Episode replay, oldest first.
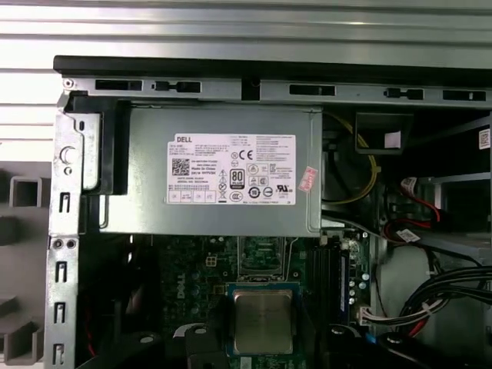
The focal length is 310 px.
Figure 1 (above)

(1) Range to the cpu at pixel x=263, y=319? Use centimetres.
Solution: 15.0 cm
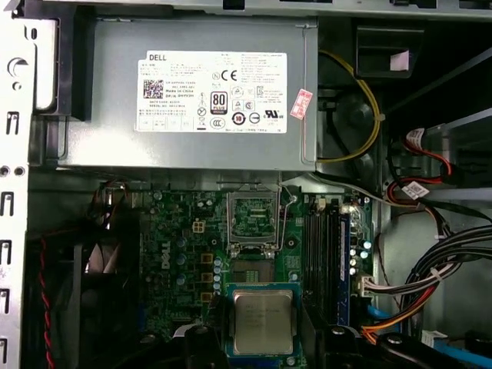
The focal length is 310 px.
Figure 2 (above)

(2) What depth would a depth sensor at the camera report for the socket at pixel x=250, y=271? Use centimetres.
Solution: 29.5 cm
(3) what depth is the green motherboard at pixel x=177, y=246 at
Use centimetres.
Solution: 29.4 cm
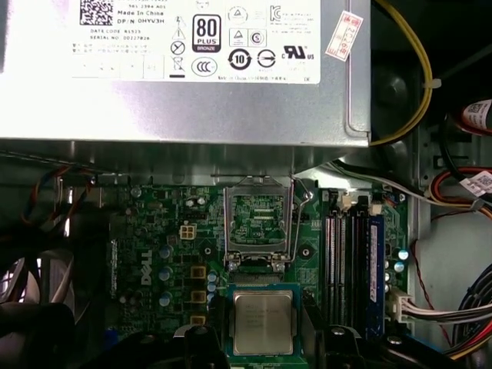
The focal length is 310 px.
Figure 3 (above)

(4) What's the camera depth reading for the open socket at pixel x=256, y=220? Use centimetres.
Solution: 23.4 cm
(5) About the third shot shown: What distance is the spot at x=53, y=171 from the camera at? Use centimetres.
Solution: 15.3 cm
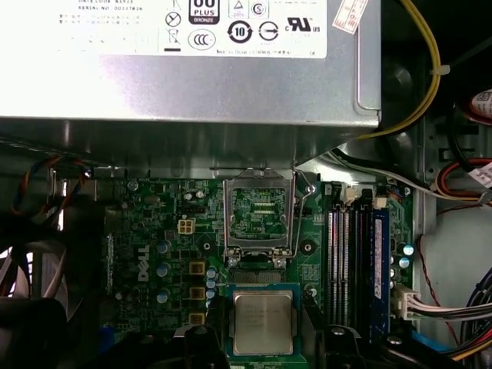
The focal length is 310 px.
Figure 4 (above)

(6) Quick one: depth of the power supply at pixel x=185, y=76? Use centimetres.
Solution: 8.6 cm
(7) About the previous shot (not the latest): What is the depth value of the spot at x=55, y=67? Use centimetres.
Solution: 9.2 cm
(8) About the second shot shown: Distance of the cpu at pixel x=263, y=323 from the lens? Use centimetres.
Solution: 15.0 cm
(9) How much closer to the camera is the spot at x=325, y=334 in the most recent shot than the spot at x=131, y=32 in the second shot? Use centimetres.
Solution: 4.8 cm
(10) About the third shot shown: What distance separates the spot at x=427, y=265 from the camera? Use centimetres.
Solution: 24.9 cm
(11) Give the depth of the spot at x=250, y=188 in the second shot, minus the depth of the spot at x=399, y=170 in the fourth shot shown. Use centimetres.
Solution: 7.4 cm
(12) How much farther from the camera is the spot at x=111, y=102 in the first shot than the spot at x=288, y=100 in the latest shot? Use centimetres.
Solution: 8.7 cm
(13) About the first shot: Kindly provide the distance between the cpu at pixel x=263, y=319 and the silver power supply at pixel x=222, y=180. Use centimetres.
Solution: 8.1 cm
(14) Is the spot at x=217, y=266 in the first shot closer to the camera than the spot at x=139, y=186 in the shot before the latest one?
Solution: No
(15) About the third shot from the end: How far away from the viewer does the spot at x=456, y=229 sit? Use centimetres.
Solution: 26.4 cm
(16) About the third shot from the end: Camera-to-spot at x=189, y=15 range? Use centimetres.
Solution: 15.7 cm
